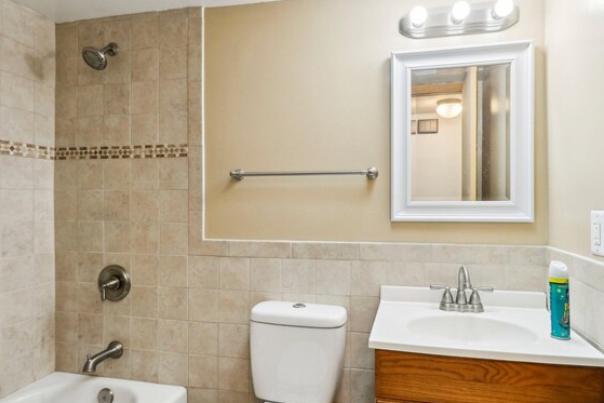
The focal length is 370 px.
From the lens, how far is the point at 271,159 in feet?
5.77

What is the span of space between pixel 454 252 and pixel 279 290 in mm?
787

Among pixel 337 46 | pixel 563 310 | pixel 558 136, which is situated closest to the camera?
pixel 563 310

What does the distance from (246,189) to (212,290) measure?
1.66 feet

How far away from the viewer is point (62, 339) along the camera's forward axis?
6.60 ft

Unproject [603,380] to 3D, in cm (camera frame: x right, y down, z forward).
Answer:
(85, 51, 102)

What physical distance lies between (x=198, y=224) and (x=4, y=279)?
0.90 meters

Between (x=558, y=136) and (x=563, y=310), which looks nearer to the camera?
(x=563, y=310)

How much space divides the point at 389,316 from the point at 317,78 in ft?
3.52

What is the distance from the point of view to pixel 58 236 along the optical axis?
2.02 meters

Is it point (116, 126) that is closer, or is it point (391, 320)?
point (391, 320)

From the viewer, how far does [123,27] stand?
1.93 metres

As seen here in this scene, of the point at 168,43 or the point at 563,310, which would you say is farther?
the point at 168,43

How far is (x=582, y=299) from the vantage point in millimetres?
1176

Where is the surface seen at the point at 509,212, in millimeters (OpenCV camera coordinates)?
(845, 44, 1493)

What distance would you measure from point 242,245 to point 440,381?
101 cm

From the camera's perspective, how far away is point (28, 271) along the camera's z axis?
1.88 m

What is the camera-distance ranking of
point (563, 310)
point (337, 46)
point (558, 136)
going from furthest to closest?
point (337, 46)
point (558, 136)
point (563, 310)

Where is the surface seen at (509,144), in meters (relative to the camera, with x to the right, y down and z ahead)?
(0.84, -0.23, 1.49)

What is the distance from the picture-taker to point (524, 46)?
4.82 ft

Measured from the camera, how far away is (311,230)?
1.71 metres

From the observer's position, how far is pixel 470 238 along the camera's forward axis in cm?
154

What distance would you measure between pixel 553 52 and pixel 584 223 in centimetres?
69
